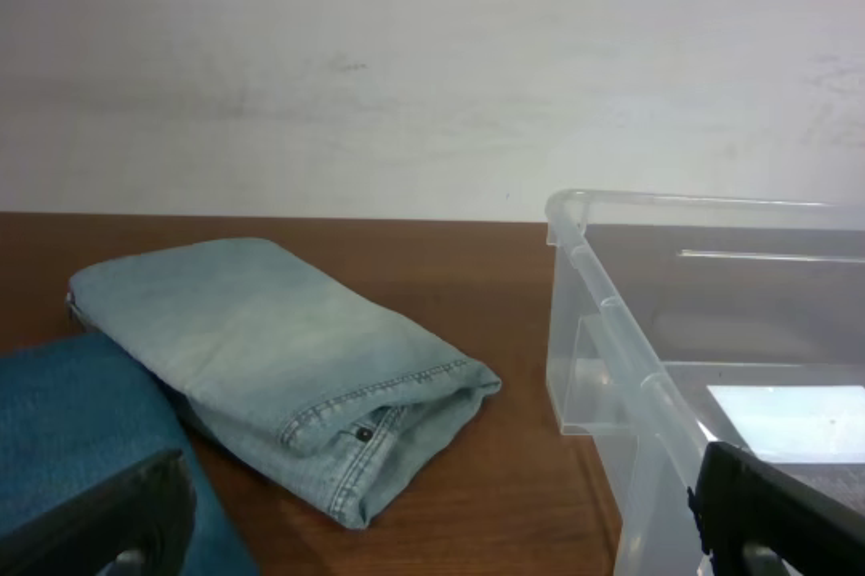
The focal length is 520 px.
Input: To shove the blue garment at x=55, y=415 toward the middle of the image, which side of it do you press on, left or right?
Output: left
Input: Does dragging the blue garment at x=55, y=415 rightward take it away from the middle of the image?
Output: no
